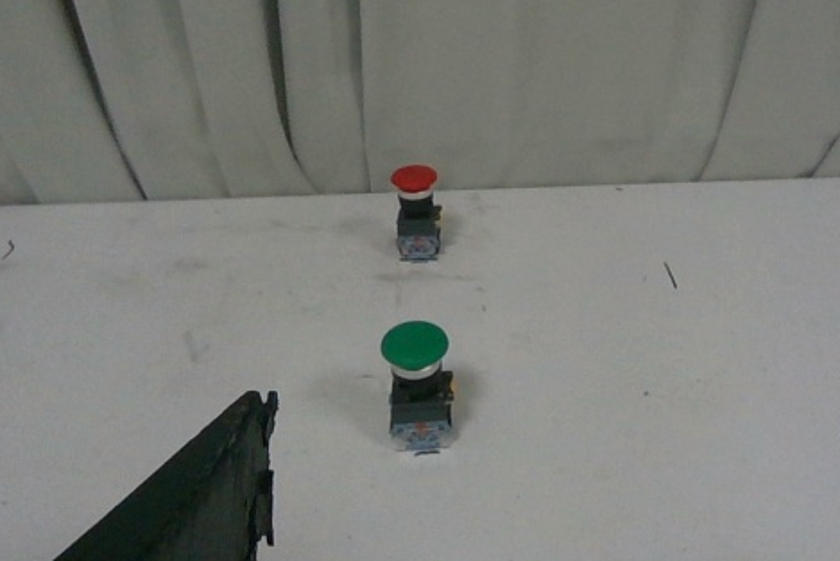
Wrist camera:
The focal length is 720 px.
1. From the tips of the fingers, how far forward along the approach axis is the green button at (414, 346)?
approx. 24.0 centimetres
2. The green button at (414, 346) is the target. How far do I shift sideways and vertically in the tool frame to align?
left: 4.3 centimetres; down: 18.5 centimetres
